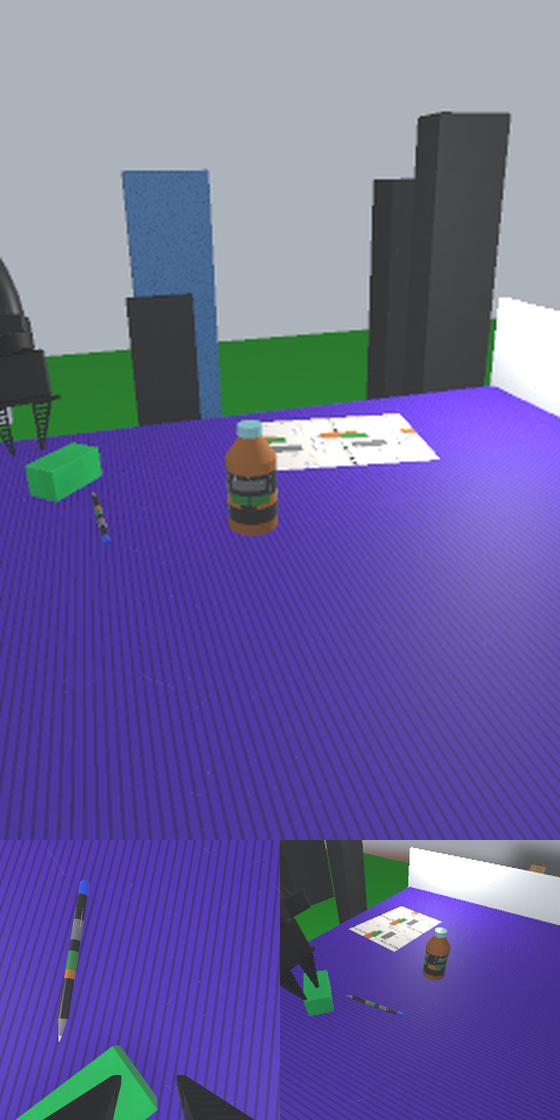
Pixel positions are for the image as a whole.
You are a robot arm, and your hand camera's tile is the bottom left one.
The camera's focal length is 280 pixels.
I want to know how far the surface at <170, 1067> is from the camera. I need it in centimeters. Format: JSON
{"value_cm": 22.5}

Distance of the pen at <72, 956> from the lens (centimeters)? Format: JSON
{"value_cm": 24.1}

Which has the larger depth value, the surface at <94, 854> or the block at <93, 1074>? Format: JSON
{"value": "surface at <94, 854>"}

Tell me the distance from the viewpoint to the surface at <94, 1103>. I need it in centimeters. Format: JSON
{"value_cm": 11.9}

i need the depth for the surface at <250, 1026>
I need it in centimeters. Format: JSON
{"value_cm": 23.0}

How far off is the pen at <72, 956> from the surface at <250, 1026> (centimeters)? Format: JSON
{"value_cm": 16.3}

Can you tell how far the surface at <39, 1048> is from the camera (centimeters)? Format: JSON
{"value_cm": 23.3}

